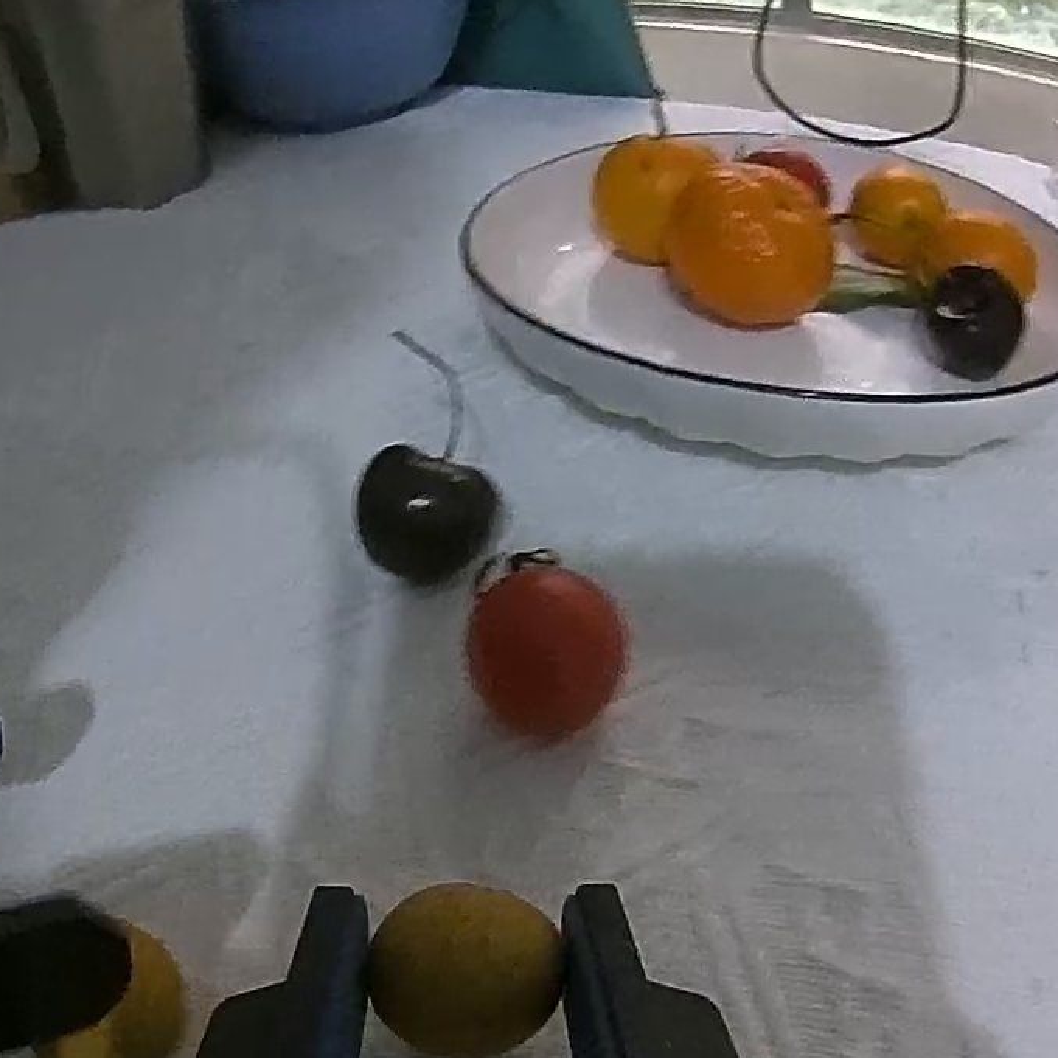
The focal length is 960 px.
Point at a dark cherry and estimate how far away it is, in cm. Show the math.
Pixel: (423, 515)
Endpoints: (355, 497), (493, 543)
Span in pixels = sqrt((493 - 355)^2 + (543 - 497)^2) = 145 px
True span: about 2.8 cm
Distance from the camera = focal length * true span / span in pixels = 960 * 2.8 / 145 = 18.5 cm
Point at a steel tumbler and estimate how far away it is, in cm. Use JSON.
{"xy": [95, 52], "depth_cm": 30.8}
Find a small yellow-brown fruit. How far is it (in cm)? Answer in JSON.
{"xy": [465, 968], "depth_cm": 11.0}
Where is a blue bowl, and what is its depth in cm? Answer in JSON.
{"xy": [339, 27], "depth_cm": 35.6}
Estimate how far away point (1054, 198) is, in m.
0.313
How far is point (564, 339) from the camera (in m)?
0.193
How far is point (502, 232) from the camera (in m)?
0.252
